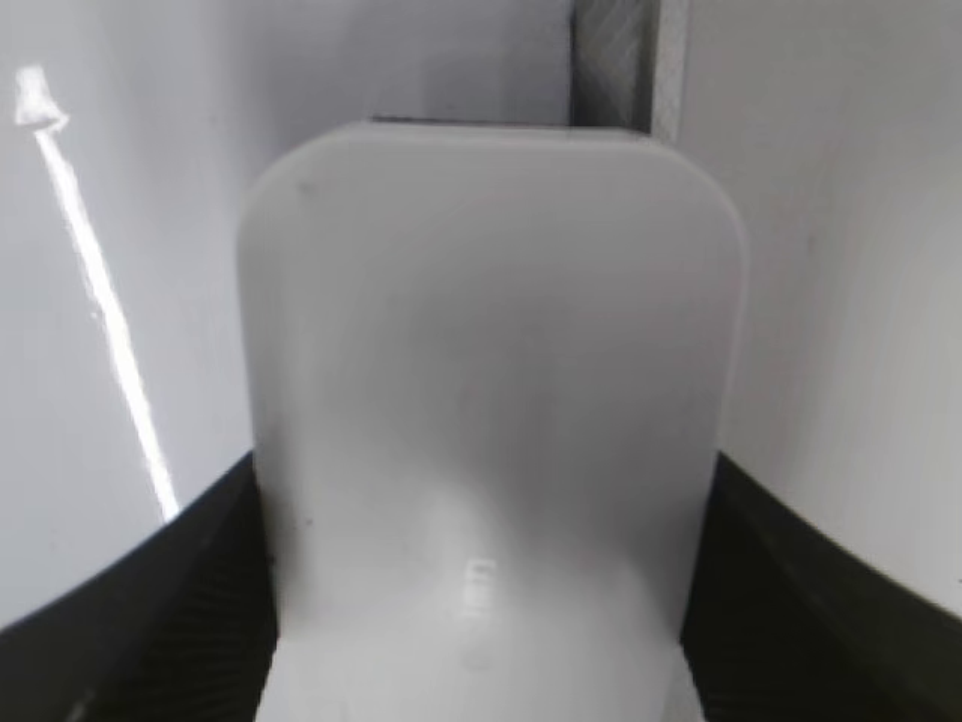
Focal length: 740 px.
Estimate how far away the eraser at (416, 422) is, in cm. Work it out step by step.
Real span: about 6.1 cm
Endpoints: (253, 422), (719, 422)
Apparent span = 719 - 253 = 466 px
Depth = focal length * real span / apparent span = 740 * 6.1 / 466 = 9.7 cm
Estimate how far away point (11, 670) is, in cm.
6.3
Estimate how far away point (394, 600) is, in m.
0.104
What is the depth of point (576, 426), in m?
0.095
